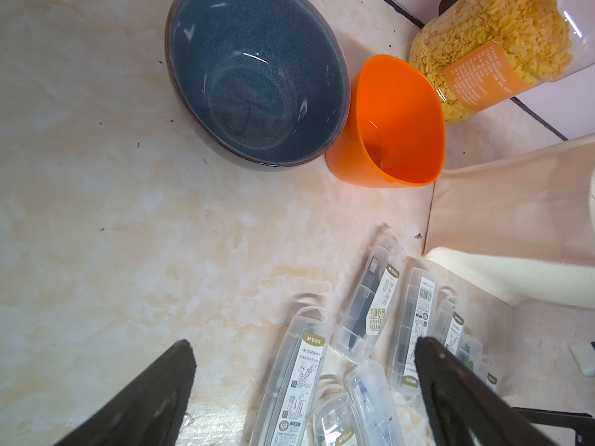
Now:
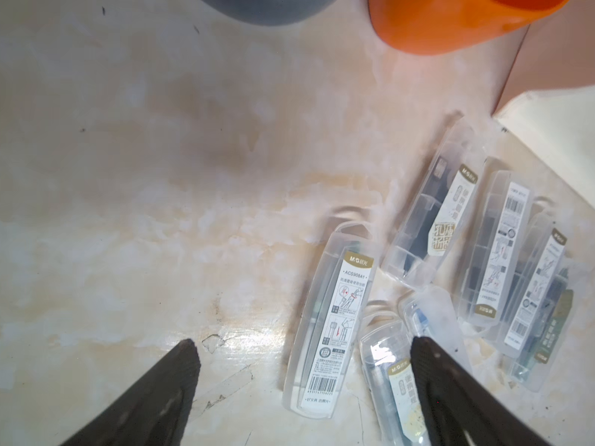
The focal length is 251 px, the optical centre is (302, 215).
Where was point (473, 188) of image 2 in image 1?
[396, 281]
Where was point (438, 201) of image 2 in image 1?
[372, 291]
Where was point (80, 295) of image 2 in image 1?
[64, 377]
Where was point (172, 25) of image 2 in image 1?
[187, 157]
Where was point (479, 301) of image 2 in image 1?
[406, 373]
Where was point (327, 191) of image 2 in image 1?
[291, 281]
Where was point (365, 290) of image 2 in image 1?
[318, 366]
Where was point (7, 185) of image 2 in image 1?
[23, 273]
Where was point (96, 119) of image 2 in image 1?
[114, 221]
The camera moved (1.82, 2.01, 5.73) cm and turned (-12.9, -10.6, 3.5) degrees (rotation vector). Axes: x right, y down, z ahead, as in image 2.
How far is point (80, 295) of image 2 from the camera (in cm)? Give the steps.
Match in image 1: (64, 377)
Lens distortion: small, but non-square pixels can throw off triangulation
Depth by eye ≈ 15.2 cm
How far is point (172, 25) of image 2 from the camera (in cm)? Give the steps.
Match in image 1: (187, 157)
Lens distortion: small, but non-square pixels can throw off triangulation
Depth by eye ≈ 15.3 cm
